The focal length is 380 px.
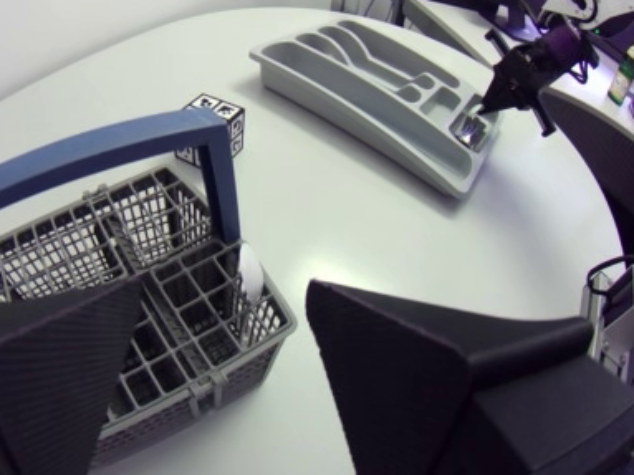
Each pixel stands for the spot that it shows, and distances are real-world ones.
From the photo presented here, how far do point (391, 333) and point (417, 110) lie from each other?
482mm

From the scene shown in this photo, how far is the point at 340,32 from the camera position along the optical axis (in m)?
0.605

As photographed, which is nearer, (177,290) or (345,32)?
(177,290)

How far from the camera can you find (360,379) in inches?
3.19

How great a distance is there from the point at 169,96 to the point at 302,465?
492 millimetres

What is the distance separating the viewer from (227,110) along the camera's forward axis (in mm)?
391

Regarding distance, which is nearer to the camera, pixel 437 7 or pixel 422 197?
pixel 422 197

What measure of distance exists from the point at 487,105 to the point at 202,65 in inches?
17.95

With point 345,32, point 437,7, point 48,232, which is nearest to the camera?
point 48,232

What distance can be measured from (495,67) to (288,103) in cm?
31.0

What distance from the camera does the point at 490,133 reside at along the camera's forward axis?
52.9 centimetres

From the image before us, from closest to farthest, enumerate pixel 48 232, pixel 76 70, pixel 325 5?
pixel 48 232 < pixel 76 70 < pixel 325 5

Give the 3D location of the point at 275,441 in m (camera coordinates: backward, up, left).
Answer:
(-0.261, -0.159, 0.023)

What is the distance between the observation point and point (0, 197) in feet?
0.308

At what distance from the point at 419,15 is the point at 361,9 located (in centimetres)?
22.6

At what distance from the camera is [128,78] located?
50.1 centimetres

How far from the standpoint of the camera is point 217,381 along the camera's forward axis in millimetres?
171

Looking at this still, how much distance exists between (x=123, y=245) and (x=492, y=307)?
362 mm

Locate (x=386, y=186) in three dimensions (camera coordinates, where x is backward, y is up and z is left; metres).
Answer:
(-0.454, 0.060, -0.087)

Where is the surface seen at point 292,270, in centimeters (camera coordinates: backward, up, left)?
(-35.6, -3.1, 2.3)

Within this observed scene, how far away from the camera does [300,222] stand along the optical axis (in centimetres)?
39.3

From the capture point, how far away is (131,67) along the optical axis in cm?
52.3

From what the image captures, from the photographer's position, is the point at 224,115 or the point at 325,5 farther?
the point at 325,5
